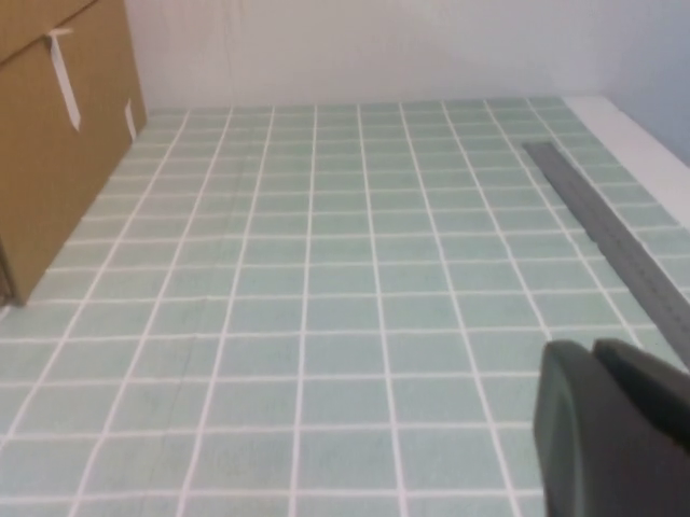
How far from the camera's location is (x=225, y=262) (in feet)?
1.557

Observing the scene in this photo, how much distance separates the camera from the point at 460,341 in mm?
389

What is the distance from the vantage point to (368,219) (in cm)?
52.9

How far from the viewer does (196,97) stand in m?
0.779

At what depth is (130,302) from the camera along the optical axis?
0.432 meters

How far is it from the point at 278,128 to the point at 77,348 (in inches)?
15.74

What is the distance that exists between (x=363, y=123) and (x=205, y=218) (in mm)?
268

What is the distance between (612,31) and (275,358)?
62.0cm

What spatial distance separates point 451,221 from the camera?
1.720 feet

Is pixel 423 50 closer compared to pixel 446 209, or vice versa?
pixel 446 209

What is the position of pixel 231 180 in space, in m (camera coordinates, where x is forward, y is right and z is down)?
(0.601, -0.096, -0.085)

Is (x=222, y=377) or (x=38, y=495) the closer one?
(x=38, y=495)

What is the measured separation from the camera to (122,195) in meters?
0.577

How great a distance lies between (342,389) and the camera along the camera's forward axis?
1.164 ft

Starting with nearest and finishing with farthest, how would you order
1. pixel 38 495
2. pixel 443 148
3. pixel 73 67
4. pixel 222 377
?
pixel 38 495
pixel 222 377
pixel 73 67
pixel 443 148

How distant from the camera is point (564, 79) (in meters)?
0.790

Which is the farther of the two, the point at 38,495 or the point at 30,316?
the point at 30,316

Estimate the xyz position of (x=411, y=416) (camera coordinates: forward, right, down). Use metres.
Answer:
(0.337, 0.039, 0.075)

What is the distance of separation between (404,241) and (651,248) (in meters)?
0.180

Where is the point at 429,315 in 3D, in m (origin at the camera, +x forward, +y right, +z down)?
(0.412, 0.060, 0.027)

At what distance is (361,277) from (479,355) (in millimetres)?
110

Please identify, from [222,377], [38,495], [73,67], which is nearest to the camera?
[38,495]

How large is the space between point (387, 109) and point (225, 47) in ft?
0.653
